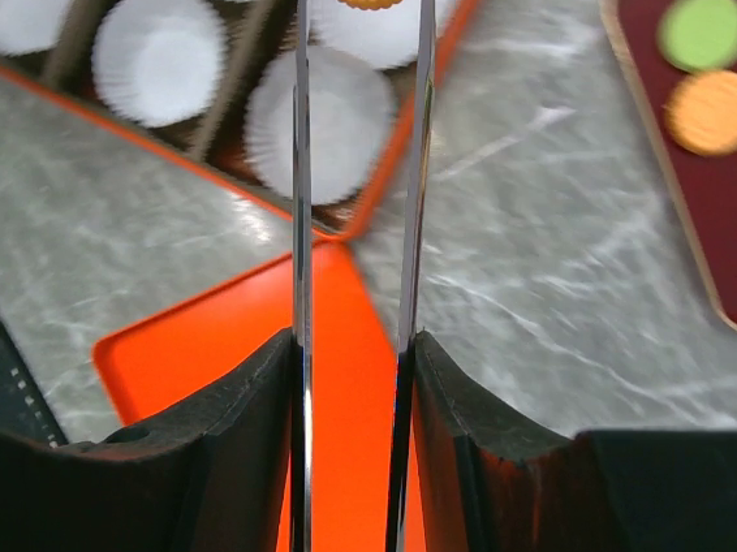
the spot at pixel 695,307 vs the spot at pixel 39,281 nearer: the spot at pixel 695,307
the spot at pixel 666,441 z distance from camera: 33 millimetres
the spot at pixel 147,46 camera distance: 341 millimetres
point-to-point distance the spot at pixel 216,359–the spot at pixel 666,441: 362 millimetres
the spot at pixel 626,5 or the spot at pixel 216,359 farther away: the spot at pixel 216,359
